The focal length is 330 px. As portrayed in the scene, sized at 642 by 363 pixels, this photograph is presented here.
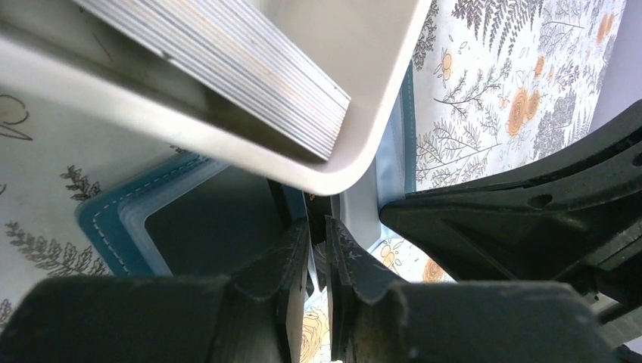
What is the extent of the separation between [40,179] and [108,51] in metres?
0.040

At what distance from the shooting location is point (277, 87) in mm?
66

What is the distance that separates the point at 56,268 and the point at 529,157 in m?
0.429

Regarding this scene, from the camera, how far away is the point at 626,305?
0.115 meters

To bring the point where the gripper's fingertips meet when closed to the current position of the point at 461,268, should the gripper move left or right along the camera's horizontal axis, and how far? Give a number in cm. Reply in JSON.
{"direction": "right", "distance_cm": 7.3}

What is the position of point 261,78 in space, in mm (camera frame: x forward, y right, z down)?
(63, -12, -21)

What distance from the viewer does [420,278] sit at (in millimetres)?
263

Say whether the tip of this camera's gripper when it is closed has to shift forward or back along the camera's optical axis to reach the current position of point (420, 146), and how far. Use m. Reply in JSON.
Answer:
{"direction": "forward", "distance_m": 0.062}

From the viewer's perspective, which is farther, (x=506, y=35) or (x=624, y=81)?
(x=624, y=81)

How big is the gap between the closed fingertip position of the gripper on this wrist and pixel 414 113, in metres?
0.097

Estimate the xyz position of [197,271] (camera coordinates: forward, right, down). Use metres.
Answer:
(0.116, -0.044, 0.031)

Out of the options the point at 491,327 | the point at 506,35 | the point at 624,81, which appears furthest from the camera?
the point at 624,81

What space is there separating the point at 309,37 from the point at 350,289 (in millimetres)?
76

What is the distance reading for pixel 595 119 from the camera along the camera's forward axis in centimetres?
56.5

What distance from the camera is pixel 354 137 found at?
3.24 inches

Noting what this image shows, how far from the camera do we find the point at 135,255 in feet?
0.334

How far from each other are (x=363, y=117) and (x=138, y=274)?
8.7cm

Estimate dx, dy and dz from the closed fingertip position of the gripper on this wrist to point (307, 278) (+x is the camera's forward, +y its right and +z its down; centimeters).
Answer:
(0.7, -0.5, 2.6)

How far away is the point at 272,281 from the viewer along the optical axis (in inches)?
2.96

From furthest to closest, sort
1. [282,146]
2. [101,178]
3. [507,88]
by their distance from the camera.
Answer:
[507,88]
[101,178]
[282,146]

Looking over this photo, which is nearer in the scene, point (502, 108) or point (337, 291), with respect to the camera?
point (337, 291)

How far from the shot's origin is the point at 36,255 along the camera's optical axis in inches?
3.59

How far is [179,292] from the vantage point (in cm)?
3.2

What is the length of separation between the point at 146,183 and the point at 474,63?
22.7 centimetres

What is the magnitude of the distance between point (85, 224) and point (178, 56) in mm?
67

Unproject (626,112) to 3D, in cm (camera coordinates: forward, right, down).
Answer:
(12.8, 12.1, -2.9)

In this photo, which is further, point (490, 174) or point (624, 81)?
point (624, 81)
